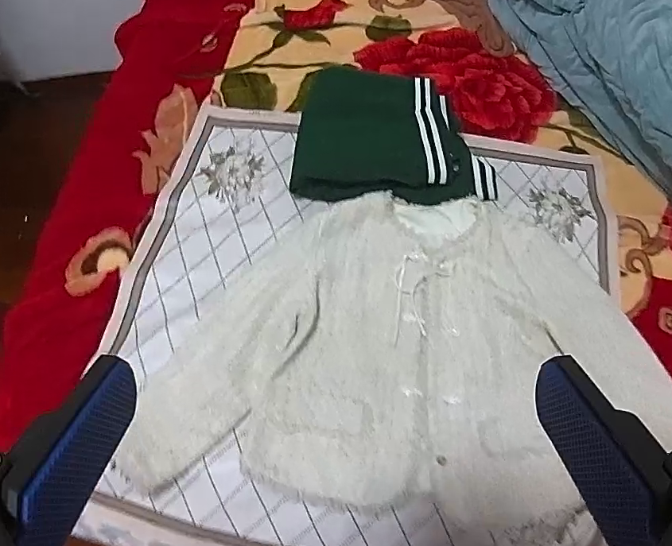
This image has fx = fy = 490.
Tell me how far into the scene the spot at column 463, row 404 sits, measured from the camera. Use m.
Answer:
The spot at column 463, row 404 appears at a camera distance of 0.691 m.
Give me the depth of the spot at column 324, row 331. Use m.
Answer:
The spot at column 324, row 331 is at a depth of 0.759 m.
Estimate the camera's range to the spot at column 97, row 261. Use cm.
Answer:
The camera sees the spot at column 97, row 261 at a depth of 82.5 cm.
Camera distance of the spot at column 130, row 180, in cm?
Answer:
The camera is separated from the spot at column 130, row 180 by 90.5 cm.
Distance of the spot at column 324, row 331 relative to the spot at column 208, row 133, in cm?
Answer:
The real-world distance between the spot at column 208, row 133 and the spot at column 324, row 331 is approximately 48.8 cm.
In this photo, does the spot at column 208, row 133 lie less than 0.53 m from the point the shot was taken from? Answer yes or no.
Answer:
No
